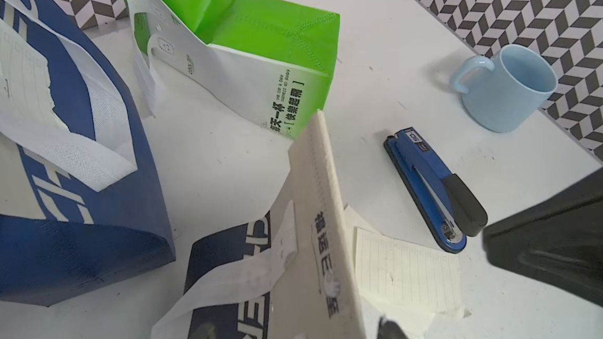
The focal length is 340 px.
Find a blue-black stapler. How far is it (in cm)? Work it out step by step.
Location: (455, 217)
Opposite edges: (414, 200), (455, 175)
Size in the image = sqrt((455 - 414)**2 + (200 - 175)**2) = 48 px
Actual size ~ 5.6 cm
Distance = focal length * actual size / size in the image = 340 * 5.6 / 48 = 39.7 cm
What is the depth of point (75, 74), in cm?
26.5
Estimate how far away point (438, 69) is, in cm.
59.8
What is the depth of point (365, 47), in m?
0.589
